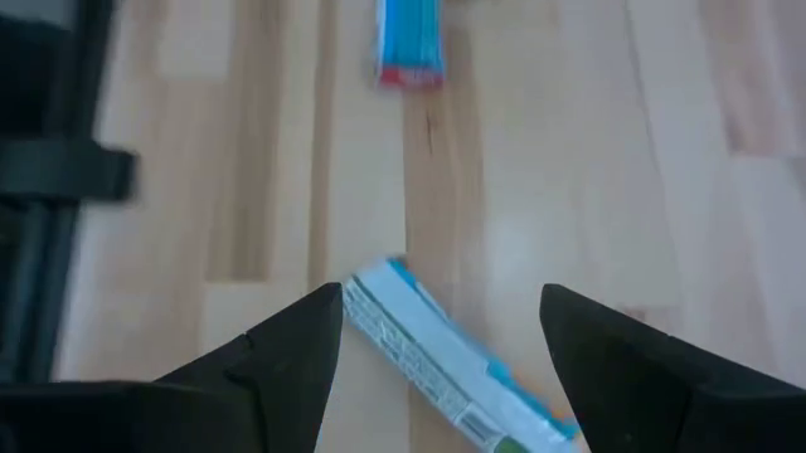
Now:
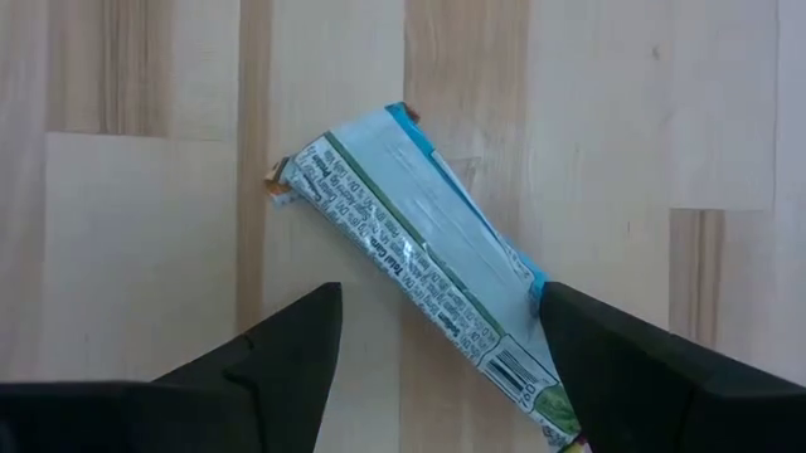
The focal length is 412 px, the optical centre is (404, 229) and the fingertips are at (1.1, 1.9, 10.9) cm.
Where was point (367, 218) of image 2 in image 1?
[377, 326]
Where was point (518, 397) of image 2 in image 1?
[483, 446]
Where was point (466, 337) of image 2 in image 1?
[444, 402]
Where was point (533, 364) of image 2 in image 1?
[490, 421]
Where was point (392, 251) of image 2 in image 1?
[393, 345]
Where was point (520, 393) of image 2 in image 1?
[484, 443]
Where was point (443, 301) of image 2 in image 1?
[427, 377]
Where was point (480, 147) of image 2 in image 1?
[457, 277]
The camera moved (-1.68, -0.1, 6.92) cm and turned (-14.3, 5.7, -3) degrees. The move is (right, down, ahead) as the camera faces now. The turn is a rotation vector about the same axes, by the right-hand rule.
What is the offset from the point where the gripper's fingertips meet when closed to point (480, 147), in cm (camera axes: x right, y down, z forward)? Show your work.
In image 1: (457, 277)
Lens distortion: small
Without the rotation = (457, 277) rotated by (14.3, -5.7, 3) degrees = (416, 175)
Shift in x = 416 - 480 = -64 px
Pixels from centre = 416 - 404 = 12 px
Depth = (focal length × move right - pixels from centre × move ahead) / shift = (412 × (-1.68) - 12 × 6.92) / (-64) = (-692.16 - 83.04) / (-64) = -775.2 / (-64) = 12.1 cm
Right of the camera = (x - centre x) × depth / focal length = (480 - 404) × 12.1 / 412 = 2.2 cm
Down from the camera = (y - centre y) × depth / focal length = (147 - 229) × 12.1 / 412 = -2.4 cm
From the fingertips = (right, down, depth) - fingertips = (2.2, -2.4, 12.1) - (1.1, 1.9, 10.9) = (1.1, -4.3, 1.2) cm
Would the fingertips close on that exact spot? no
